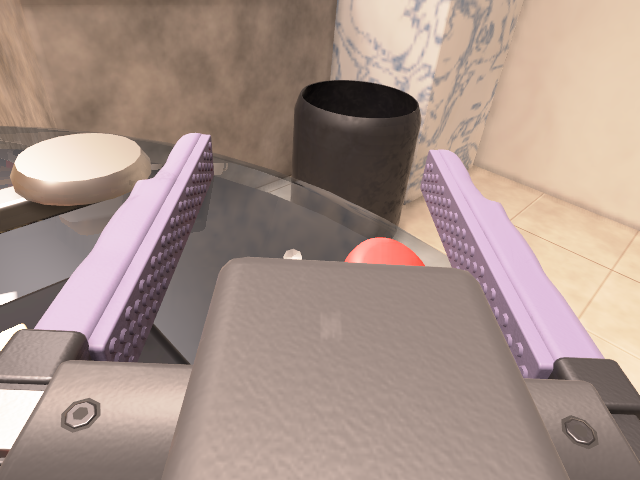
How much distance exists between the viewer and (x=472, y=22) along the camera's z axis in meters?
1.74

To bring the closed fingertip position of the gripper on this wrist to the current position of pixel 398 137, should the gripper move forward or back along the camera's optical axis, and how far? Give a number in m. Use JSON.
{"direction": "forward", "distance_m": 1.314}

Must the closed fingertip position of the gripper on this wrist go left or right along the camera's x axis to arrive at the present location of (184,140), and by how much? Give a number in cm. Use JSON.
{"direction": "left", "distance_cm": 4.8}

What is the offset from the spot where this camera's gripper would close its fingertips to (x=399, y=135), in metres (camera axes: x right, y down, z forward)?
(0.272, -0.328, 1.311)

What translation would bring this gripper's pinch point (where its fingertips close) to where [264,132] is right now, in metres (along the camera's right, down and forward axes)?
(-0.251, -0.456, 1.783)

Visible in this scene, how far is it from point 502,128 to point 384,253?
2444mm

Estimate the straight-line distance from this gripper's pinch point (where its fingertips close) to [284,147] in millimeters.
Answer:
1973

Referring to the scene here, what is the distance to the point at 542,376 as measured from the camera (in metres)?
0.08

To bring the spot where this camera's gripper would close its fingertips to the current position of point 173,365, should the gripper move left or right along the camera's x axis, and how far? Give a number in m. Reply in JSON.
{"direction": "left", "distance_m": 0.022}

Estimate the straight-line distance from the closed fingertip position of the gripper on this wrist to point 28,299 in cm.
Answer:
28.2

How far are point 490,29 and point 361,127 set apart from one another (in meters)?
0.93

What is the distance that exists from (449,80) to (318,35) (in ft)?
2.00

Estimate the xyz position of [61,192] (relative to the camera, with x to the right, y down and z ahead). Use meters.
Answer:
(-0.124, -0.023, 0.206)

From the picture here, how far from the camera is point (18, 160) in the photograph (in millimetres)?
220

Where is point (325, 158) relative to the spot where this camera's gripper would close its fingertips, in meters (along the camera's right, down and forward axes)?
(0.019, -0.257, 1.352)

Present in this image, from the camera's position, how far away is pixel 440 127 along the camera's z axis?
1.96m

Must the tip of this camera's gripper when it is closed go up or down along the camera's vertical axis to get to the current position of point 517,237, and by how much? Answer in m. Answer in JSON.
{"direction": "down", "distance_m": 0.029}

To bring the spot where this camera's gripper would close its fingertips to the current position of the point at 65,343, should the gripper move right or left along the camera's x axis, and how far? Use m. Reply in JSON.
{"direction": "left", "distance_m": 0.044}

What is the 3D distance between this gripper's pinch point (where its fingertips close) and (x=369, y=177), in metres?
1.39

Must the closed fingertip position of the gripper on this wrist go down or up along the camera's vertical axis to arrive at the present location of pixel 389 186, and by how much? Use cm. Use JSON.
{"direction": "up", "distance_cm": 16.7}
